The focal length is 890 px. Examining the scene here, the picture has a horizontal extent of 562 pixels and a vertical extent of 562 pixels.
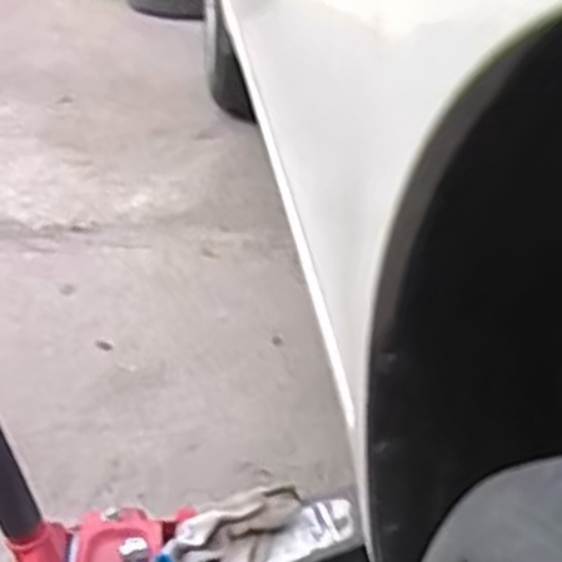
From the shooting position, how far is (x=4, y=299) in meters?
1.759

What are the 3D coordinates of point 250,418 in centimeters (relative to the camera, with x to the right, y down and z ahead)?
(-4.8, 22.5, 143.2)

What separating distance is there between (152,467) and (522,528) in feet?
3.274

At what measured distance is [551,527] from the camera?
34.3cm

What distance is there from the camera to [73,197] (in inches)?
93.39

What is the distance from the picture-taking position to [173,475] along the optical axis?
1.289 metres

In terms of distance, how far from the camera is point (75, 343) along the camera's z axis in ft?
5.276

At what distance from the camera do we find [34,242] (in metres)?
2.070

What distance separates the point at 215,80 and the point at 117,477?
69.08 inches

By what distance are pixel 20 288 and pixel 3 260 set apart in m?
0.158

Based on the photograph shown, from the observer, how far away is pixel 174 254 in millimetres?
1953

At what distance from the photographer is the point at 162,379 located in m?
1.521

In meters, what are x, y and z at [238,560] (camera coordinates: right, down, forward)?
(-0.045, 0.290, 0.898)

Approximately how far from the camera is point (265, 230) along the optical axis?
212.7 centimetres

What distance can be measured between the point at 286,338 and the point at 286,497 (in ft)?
2.182

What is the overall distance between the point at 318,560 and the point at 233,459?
1.393 feet

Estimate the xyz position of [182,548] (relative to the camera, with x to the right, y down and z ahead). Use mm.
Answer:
(-103, 279, 907)

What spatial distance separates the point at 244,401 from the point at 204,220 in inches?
30.20
